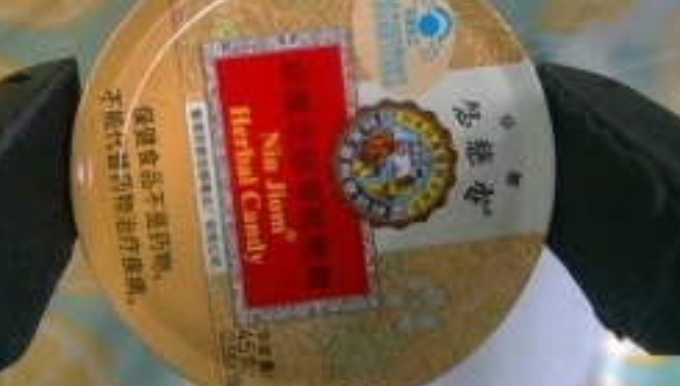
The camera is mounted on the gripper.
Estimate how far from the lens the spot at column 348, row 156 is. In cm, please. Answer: Around 8 cm
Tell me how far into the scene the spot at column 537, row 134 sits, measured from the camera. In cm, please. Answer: Around 8 cm
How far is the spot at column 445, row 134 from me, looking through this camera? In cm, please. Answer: Around 8 cm
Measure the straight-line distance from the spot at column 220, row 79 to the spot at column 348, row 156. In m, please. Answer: Around 0.02 m
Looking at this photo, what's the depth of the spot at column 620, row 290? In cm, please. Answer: Around 8 cm
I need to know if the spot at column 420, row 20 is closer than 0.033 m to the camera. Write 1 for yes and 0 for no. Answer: 0
